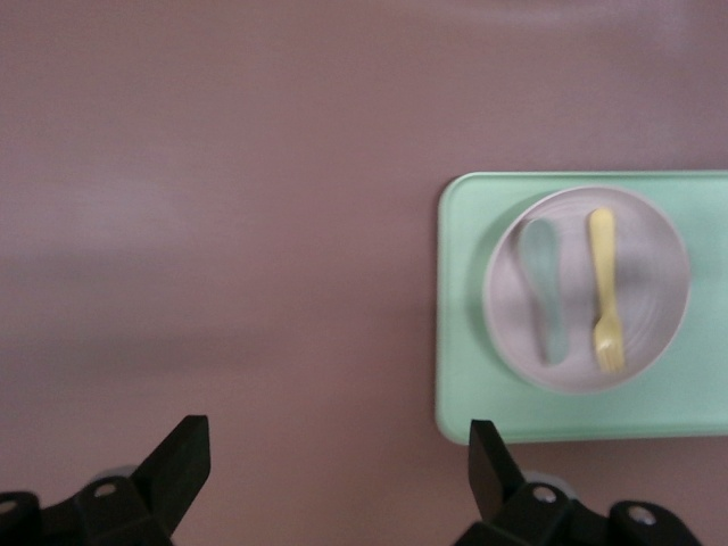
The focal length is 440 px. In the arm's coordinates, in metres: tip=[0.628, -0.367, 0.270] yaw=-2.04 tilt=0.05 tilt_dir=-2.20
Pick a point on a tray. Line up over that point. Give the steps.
Tray: pixel (678, 398)
Spot straight below the gripper: (343, 316)
Offset right in the image ≈ 0.340 m
Offset up in the image ≈ -0.095 m
Image right, in the arm's axes = (cos(yaw), sin(yaw)) = (cos(-2.04), sin(-2.04)) = (-0.452, -0.892)
Image up, in the arm's axes = (-sin(yaw), cos(yaw)) = (0.892, -0.452)
Move = offset right × image right + offset up × image up = 0.340 × (-0.452, -0.892) + (-0.095) × (0.892, -0.452) = (-0.238, -0.260) m
New position = tip + move = (0.628, -0.367) + (-0.238, -0.260) = (0.390, -0.627) m
Distance to move = √((-0.238)² + (-0.260)²) = 0.352 m
Lined up before moving (within 0.02 m)? 0.352 ≥ 0.02, so no
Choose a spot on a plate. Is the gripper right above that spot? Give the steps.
Plate: pixel (653, 264)
Spot straight below the gripper: (343, 316)
Offset right in the image ≈ 0.299 m
Offset up in the image ≈ 0.044 m
Image right, in the arm's axes = (cos(yaw), sin(yaw)) = (cos(-2.04), sin(-2.04)) = (-0.452, -0.892)
Image up, in the arm's axes = (-sin(yaw), cos(yaw)) = (0.892, -0.452)
Move = offset right × image right + offset up × image up = 0.299 × (-0.452, -0.892) + 0.044 × (0.892, -0.452) = (-0.096, -0.287) m
New position = tip + move = (0.628, -0.367) + (-0.096, -0.287) = (0.532, -0.654) m
Distance to move = √((-0.096)² + (-0.287)²) = 0.303 m
Lined up (within 0.02 m)? 0.303 ≥ 0.02, so no
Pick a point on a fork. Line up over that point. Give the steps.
Fork: pixel (603, 224)
Spot straight below the gripper: (343, 316)
Offset right in the image ≈ 0.247 m
Offset up in the image ≈ 0.083 m
Image right, in the arm's axes = (cos(yaw), sin(yaw)) = (cos(-2.04), sin(-2.04)) = (-0.452, -0.892)
Image up, in the arm's axes = (-sin(yaw), cos(yaw)) = (0.892, -0.452)
Move = offset right × image right + offset up × image up = 0.247 × (-0.452, -0.892) + 0.083 × (0.892, -0.452) = (-0.038, -0.258) m
New position = tip + move = (0.628, -0.367) + (-0.038, -0.258) = (0.590, -0.625) m
Distance to move = √((-0.038)² + (-0.258)²) = 0.261 m
Lined up before moving (within 0.02 m)? 0.261 ≥ 0.02, so no
